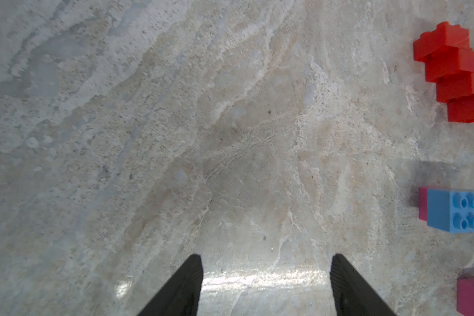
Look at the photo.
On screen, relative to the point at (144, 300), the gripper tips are higher.
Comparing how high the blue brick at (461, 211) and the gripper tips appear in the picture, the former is higher.
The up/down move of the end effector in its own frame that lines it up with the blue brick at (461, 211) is 4 cm down.
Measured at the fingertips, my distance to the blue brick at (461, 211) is 18 cm.
